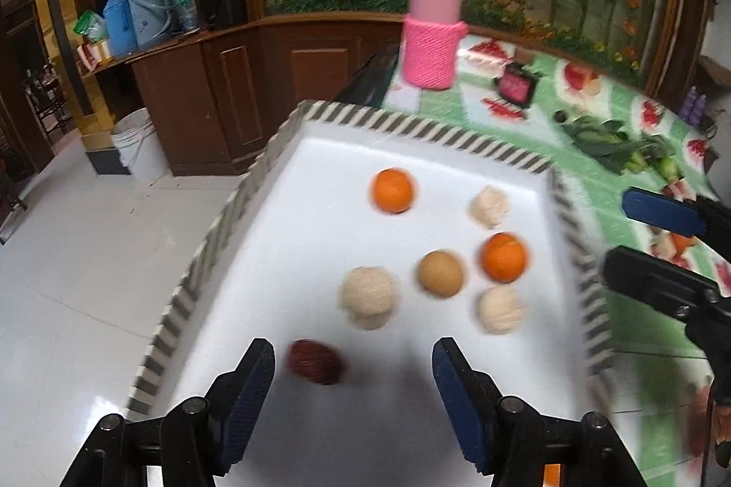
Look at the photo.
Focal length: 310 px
Tip to tip, the brown fruit at [313, 360] measures about 0.03 meters.
Seen from the camera, of the brown fruit at [313, 360] and the beige chunk at [489, 206] the further one is the beige chunk.
Taking depth into account, the orange at [503, 256] and the brown fruit at [313, 360] are 0.12 meters apart.
The camera sees the orange at [503, 256] at a depth of 0.17 meters.
